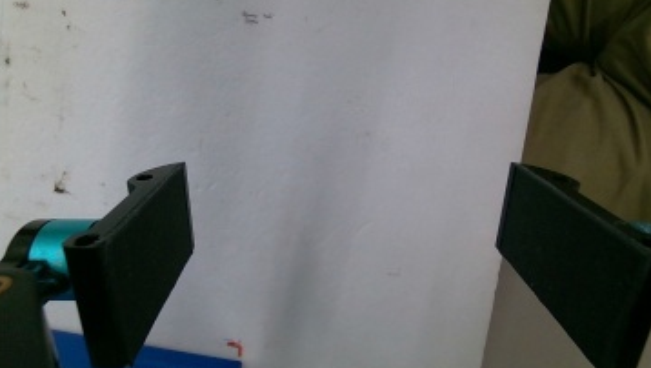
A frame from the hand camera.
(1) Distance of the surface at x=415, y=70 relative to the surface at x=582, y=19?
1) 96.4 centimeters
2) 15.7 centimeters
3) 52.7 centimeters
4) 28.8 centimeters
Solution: 4)
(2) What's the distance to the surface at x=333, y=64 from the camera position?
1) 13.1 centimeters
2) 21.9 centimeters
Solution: 2)
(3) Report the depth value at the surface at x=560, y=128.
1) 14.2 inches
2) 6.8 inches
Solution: 1)
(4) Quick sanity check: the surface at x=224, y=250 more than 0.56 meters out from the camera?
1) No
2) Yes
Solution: 1)
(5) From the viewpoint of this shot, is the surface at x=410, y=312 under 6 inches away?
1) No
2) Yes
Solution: 1)
